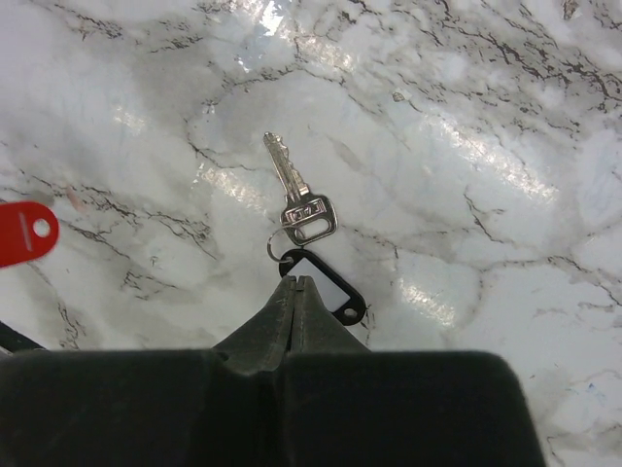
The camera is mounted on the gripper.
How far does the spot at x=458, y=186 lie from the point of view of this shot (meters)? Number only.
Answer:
0.166
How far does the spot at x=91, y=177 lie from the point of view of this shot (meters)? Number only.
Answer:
0.183
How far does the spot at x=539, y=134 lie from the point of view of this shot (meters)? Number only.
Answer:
0.157
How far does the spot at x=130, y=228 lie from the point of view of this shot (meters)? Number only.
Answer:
0.188
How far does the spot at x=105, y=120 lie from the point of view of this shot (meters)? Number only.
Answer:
0.175
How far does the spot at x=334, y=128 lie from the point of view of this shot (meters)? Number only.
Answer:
0.165
